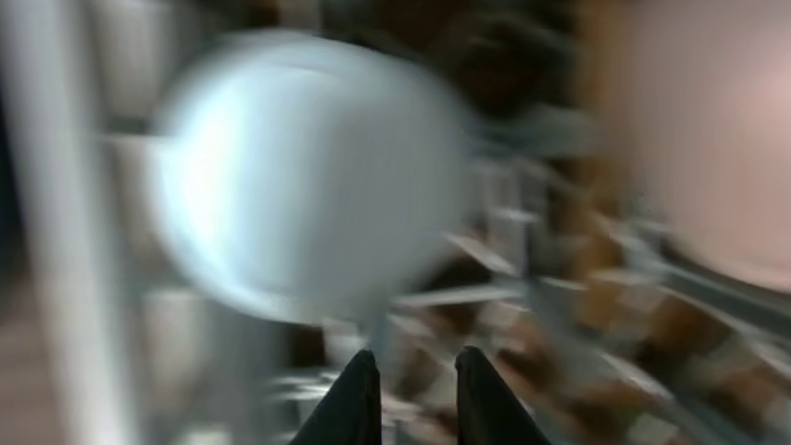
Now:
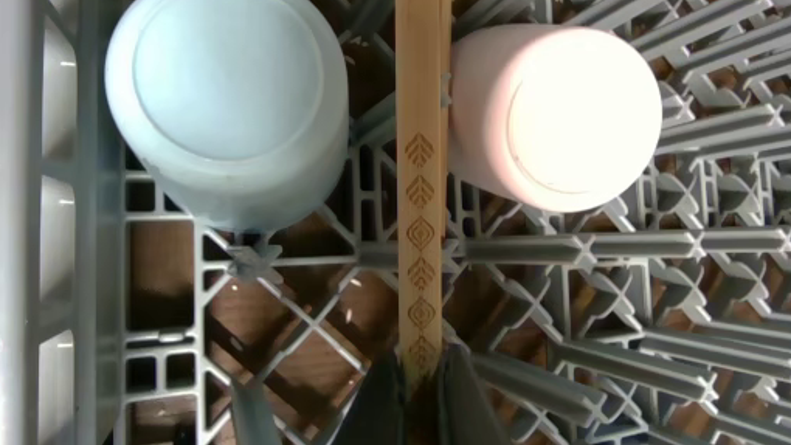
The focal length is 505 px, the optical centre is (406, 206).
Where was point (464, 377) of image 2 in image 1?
on the gripper
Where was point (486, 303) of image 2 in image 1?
[677, 322]
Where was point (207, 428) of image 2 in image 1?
out of view
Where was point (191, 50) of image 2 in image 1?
[232, 165]
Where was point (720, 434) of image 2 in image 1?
out of view
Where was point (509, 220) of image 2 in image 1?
hidden
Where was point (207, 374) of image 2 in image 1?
hidden
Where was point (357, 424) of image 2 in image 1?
on the gripper
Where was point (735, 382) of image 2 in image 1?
out of view
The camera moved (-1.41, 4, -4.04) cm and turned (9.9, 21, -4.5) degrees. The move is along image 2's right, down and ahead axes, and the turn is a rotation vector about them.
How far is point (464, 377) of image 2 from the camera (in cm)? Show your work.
Match in image 1: it moves with the camera, so can't triangulate
Depth ≈ 7.9 cm
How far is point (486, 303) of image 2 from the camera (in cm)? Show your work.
Match in image 1: (677, 322)
Lens distortion: small
With the camera's turn undone = (677, 322) rotated by (-9.9, -21, 4.5) degrees = (466, 413)
Shift in y = 413 − 303 = 110 px
Pixels from centre = 413 − 206 = 207 px
Depth = (focal length × move down − pixels from centre × move ahead) / shift = (505 × 4 − 207 × (-4.04)) / 110 = (2020 − (-836.28)) / 110 = 2856.28 / 110 = 26.0 cm
